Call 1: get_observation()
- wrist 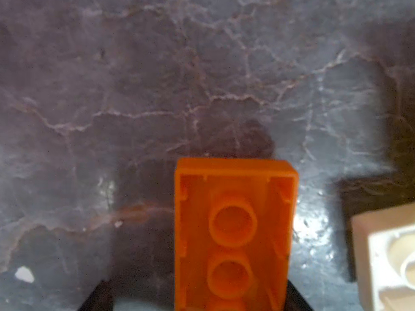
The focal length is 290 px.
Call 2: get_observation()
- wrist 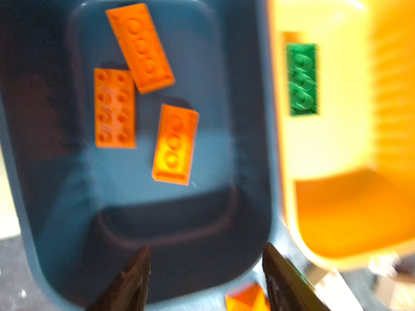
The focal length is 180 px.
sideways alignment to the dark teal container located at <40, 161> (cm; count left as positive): 11.0
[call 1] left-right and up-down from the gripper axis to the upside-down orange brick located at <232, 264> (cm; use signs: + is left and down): (-1.1, -2.0)
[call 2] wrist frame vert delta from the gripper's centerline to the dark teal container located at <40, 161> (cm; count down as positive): -3.2
